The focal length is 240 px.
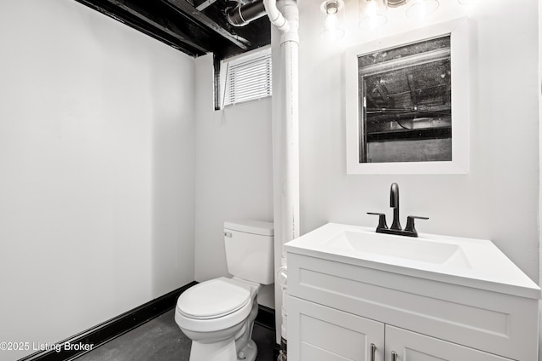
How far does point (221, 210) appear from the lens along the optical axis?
211 centimetres

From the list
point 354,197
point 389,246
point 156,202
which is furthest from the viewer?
point 156,202

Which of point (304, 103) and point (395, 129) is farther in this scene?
point (304, 103)

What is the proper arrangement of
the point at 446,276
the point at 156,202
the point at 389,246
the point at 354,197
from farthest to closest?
1. the point at 156,202
2. the point at 354,197
3. the point at 389,246
4. the point at 446,276

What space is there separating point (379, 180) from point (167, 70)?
188cm

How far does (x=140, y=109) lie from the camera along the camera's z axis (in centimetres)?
187

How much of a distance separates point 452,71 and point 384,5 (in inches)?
19.4

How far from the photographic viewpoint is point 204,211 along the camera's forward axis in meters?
2.23

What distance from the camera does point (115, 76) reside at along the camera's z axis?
172cm

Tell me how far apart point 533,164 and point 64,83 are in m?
2.44

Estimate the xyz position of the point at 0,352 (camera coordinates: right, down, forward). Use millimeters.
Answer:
(-1405, 897, 1265)

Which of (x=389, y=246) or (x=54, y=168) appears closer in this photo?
(x=389, y=246)

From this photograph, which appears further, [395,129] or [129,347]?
[129,347]

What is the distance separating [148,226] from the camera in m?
1.94

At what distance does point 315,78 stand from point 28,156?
1702mm

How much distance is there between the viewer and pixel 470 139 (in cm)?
111

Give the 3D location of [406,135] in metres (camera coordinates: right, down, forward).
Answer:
(0.69, -0.23, 1.24)

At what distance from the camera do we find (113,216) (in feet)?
5.67

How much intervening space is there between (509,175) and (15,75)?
247 centimetres

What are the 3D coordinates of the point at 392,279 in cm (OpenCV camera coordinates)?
(41, 34, 83)

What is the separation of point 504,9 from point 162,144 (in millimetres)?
2183

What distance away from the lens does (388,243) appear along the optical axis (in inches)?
45.2

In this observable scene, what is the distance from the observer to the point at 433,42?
3.88ft
